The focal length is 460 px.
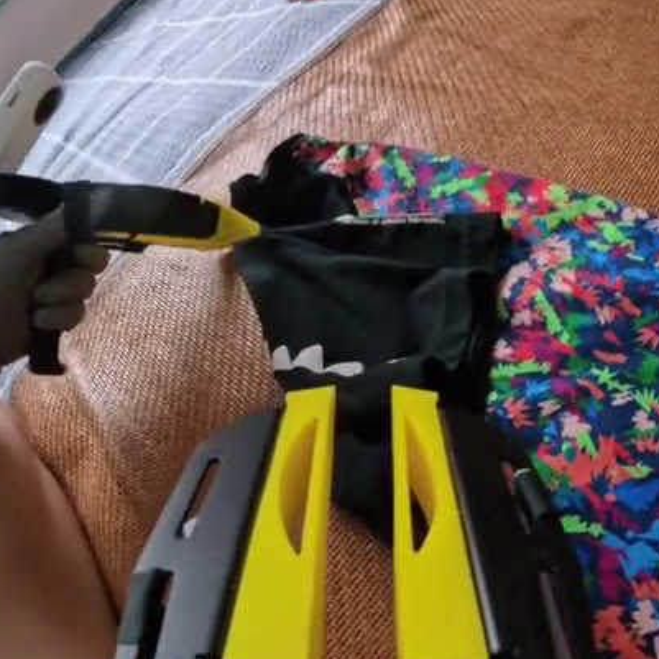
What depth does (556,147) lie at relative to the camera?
346 millimetres

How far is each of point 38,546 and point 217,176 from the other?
0.444 metres

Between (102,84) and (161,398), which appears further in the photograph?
(102,84)

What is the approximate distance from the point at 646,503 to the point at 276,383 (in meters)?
0.264

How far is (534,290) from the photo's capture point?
0.895 feet

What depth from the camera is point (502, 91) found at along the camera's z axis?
1.363 ft

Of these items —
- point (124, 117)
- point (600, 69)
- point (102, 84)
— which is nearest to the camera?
point (600, 69)

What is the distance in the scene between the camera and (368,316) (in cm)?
32.1

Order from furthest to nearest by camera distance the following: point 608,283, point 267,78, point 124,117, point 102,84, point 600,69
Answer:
1. point 102,84
2. point 124,117
3. point 267,78
4. point 600,69
5. point 608,283

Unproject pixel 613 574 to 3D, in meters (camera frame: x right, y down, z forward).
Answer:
(0.137, 0.115, 0.174)

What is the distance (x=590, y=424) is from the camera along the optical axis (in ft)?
0.708

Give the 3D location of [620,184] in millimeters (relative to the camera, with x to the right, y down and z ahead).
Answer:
(214, -117, 300)

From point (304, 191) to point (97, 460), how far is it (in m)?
0.313

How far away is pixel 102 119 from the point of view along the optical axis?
988mm

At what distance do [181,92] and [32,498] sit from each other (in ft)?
2.463

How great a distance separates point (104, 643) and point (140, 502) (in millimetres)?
120

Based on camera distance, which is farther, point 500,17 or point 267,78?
point 267,78

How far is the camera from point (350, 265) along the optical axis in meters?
0.340

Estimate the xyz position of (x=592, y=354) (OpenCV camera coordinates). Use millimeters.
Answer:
(149, 10, 235)

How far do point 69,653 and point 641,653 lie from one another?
371 mm

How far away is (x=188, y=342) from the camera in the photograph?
428mm

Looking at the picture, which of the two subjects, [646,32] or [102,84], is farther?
[102,84]

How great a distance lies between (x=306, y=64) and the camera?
629 millimetres
